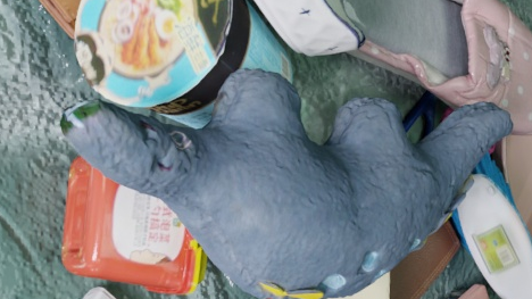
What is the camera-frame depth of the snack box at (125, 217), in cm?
66.1
